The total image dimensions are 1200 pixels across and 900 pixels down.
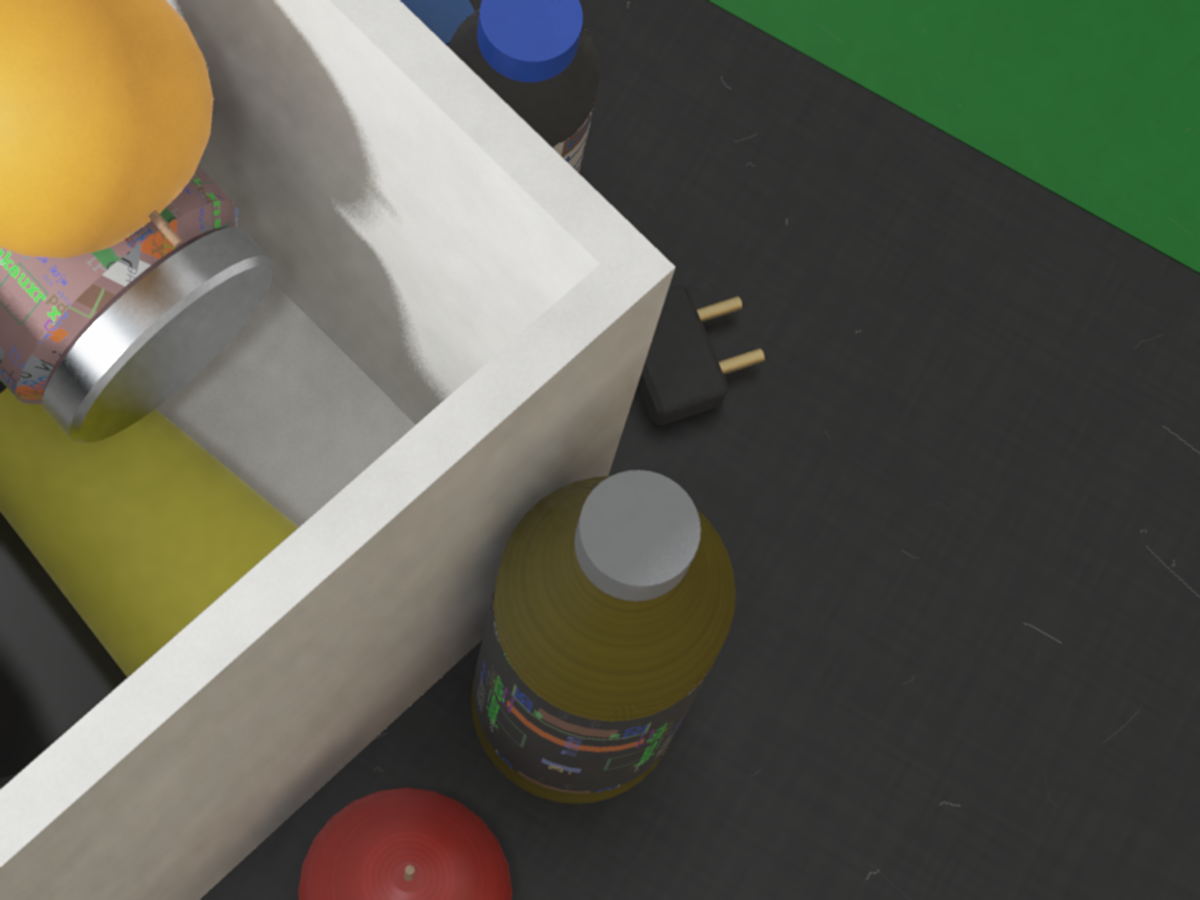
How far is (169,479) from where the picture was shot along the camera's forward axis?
0.778 m

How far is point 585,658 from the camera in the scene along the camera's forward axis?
70.6 centimetres

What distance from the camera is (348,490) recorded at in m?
0.625

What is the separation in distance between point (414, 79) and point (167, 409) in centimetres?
22.8

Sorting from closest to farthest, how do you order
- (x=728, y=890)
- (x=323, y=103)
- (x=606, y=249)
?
(x=606, y=249), (x=323, y=103), (x=728, y=890)

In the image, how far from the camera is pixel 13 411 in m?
0.784

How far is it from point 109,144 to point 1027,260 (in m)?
0.357

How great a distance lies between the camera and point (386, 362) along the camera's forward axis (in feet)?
2.755

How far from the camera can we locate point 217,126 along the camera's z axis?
2.640ft

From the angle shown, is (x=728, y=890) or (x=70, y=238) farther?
(x=728, y=890)

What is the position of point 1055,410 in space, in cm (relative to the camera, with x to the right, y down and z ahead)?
(14.8, -1.3, 88.9)

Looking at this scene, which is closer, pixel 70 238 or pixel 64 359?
pixel 70 238

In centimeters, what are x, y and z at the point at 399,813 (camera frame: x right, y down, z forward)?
(-5.6, 10.2, 77.2)

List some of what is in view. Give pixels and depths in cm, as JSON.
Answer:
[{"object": "plug", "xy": [687, 360], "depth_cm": 86.6}]

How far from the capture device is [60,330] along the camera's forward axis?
2.386ft

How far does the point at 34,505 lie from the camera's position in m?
0.782

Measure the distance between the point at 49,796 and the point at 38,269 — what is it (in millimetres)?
181

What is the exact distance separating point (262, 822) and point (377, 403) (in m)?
0.144
